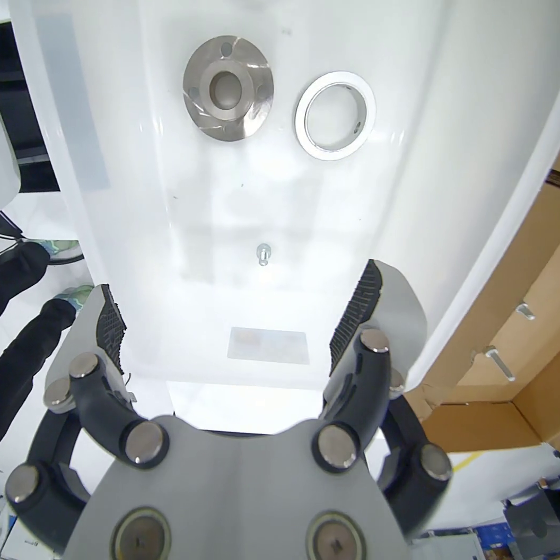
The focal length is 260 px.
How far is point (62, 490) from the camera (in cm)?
6.1
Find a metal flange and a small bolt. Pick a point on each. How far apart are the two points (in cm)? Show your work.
Metal flange: pixel (228, 95), depth: about 14.4 cm
Small bolt: pixel (263, 254), depth: about 21.4 cm
Difference across the image: about 9.1 cm
Depth difference = 21.4 - 14.4 = 7.0 cm
Total distance = sqrt(difference across the image^2 + depth difference^2) = sqrt(9.1^2 + 7.0^2) = 11.5 cm
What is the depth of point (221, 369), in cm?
17.6
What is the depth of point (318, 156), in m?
0.16
